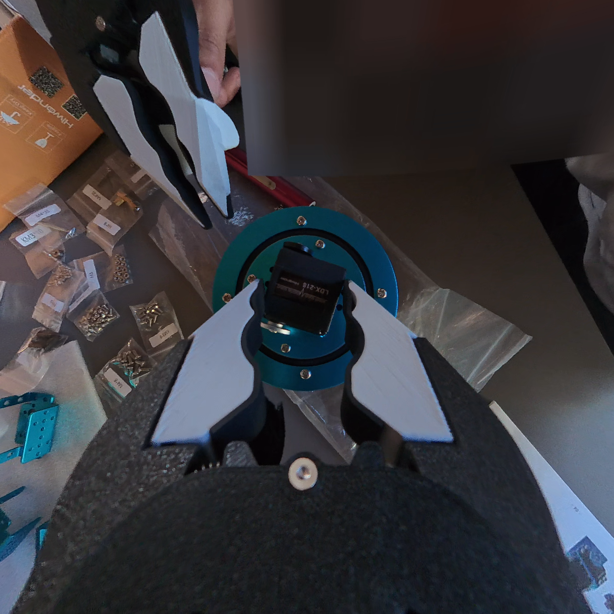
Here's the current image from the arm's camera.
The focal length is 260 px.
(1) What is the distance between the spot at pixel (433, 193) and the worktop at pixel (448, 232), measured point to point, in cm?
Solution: 4.0 cm.
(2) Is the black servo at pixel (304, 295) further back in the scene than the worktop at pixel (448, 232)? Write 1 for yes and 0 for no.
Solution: 0
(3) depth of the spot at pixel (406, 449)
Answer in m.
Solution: 0.062 m.
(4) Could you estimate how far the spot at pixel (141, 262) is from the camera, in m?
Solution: 0.253 m.
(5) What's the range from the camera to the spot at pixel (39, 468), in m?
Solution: 0.240 m.
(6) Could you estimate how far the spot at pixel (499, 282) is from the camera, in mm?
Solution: 233 mm.
